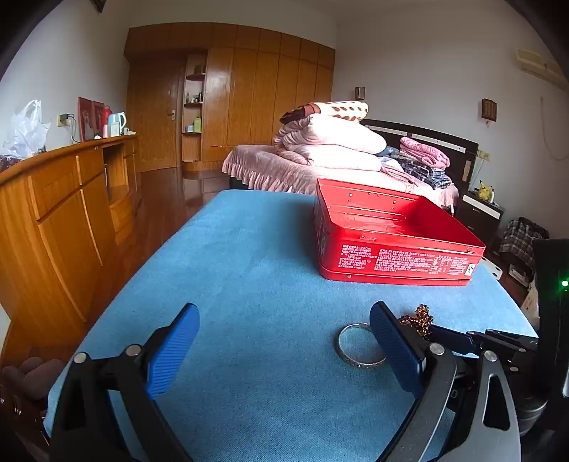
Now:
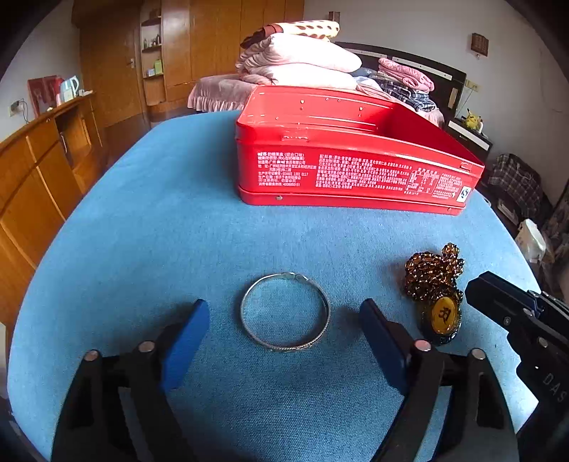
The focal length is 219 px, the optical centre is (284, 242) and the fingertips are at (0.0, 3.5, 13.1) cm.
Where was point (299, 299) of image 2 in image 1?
[368, 339]
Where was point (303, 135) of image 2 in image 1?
[373, 237]
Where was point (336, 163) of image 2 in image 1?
[389, 254]
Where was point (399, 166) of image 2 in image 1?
[426, 255]
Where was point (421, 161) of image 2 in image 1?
[441, 251]
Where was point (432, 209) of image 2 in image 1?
[447, 283]
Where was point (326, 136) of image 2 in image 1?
[385, 237]
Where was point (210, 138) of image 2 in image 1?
[277, 217]
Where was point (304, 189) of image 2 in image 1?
[366, 271]
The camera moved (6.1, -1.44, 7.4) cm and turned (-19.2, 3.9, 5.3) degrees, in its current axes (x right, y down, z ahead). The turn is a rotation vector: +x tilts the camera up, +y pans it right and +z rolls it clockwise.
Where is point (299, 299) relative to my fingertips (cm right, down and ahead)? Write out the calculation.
Same point in image 1: (368, 339)
Lens distortion: too large to triangulate
Estimated depth ~ 12.2 cm
Right of the camera = (x - centre x) * depth / focal length = (299 - 284) * 12.2 / 219 = 0.8 cm
Down from the camera = (y - centre y) * depth / focal length = (299 - 242) * 12.2 / 219 = 3.2 cm
From the fingertips = (right, down, depth) - fingertips = (0.8, 3.2, 12.2) - (0.0, 3.5, 13.1) = (0.8, -0.3, -0.9) cm
Would the fingertips close on that exact spot? yes
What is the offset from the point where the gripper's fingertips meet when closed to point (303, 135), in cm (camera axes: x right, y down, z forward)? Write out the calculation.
Same point in image 1: (373, 237)
Lens distortion: too large to triangulate
Estimated depth ~ 13.3 cm
Right of the camera ~ 1.3 cm
Down from the camera ~ -7.1 cm
From the fingertips = (right, down, depth) - fingertips = (1.3, -7.1, 13.3) - (0.0, 3.5, 13.1) = (1.3, -10.6, 0.2) cm
Would the fingertips close on that exact spot? no
